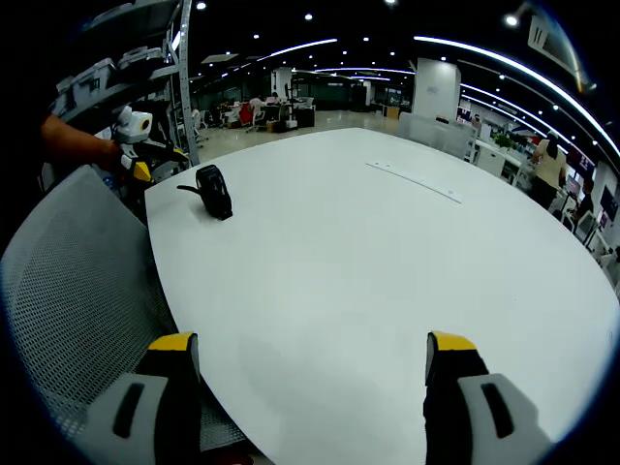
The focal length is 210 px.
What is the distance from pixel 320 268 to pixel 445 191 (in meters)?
0.429

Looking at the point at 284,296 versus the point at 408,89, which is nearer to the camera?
the point at 284,296

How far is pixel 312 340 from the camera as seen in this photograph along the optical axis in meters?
0.185

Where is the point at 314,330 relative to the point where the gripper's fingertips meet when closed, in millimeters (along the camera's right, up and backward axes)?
(-3, -31, -67)

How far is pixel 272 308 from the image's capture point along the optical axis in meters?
0.213

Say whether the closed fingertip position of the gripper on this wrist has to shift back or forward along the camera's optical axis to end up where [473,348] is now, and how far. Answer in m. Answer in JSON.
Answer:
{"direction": "back", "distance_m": 0.057}

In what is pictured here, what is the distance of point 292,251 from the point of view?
0.928 feet

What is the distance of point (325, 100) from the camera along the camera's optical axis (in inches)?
205.83

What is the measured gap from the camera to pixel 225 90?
4.663 metres

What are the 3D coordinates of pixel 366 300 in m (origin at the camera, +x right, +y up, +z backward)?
(0.060, -0.070, -0.220)

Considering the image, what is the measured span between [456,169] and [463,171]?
32mm

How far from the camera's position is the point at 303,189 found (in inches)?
16.86

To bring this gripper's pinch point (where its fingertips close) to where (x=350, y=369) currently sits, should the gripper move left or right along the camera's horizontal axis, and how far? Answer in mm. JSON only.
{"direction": "right", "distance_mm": 30}

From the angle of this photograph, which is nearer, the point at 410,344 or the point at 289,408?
the point at 289,408

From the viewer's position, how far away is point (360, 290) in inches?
9.11

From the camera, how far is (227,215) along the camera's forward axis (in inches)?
13.60

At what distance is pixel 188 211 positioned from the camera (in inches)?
14.66

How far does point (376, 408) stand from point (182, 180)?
0.682m

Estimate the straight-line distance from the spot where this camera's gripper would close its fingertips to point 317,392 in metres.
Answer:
0.075

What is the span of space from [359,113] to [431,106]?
2182mm

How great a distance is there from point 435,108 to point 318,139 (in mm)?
5017

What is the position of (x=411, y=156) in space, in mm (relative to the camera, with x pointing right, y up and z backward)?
(379, 321, -682)

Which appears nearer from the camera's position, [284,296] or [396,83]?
[284,296]

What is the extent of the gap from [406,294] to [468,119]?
604.9 cm

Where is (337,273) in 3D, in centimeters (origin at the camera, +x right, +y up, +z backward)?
(3.0, -4.3, -25.2)

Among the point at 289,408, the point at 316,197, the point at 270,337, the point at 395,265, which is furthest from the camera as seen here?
the point at 316,197

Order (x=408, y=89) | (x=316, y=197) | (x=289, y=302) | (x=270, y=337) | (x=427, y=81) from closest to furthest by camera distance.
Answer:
(x=270, y=337) < (x=289, y=302) < (x=316, y=197) < (x=427, y=81) < (x=408, y=89)
